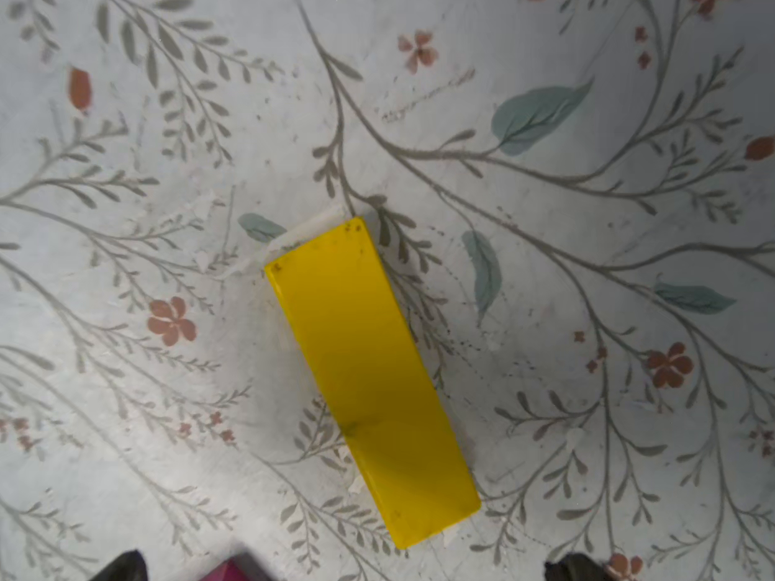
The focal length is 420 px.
Set the gripper width for the long yellow brick: how wide is it? -> A gripper closing on the long yellow brick needs an opening of about 3 cm.
Could you tell me how long the long yellow brick is in the real world? -> Judging from the image, the long yellow brick is about 9 cm long.
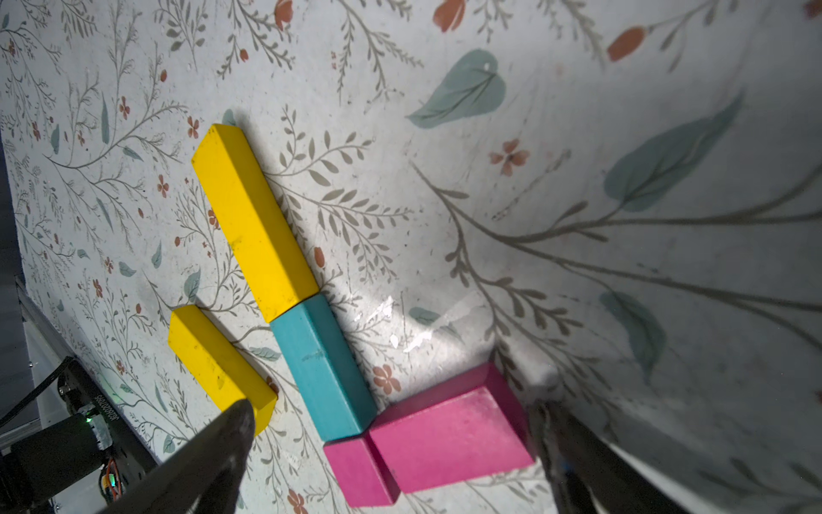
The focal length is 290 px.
Set the gripper width for the teal plastic brick at pixel (322, 364): how wide is it? -> A gripper closing on the teal plastic brick at pixel (322, 364) needs an opening of about 3 cm.
